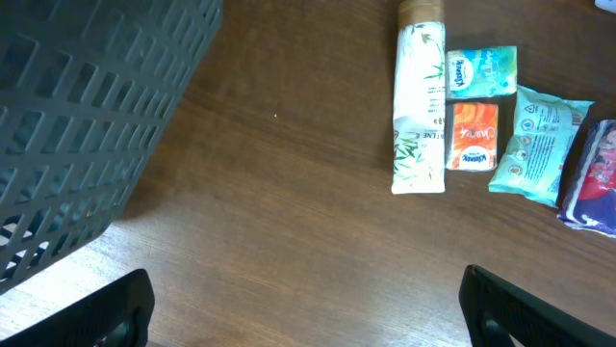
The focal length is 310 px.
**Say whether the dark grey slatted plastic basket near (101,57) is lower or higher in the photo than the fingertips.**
Higher

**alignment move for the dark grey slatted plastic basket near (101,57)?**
133 mm left; 52 mm up

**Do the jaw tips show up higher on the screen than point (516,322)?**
Yep

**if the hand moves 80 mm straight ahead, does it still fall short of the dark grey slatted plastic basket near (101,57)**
Yep

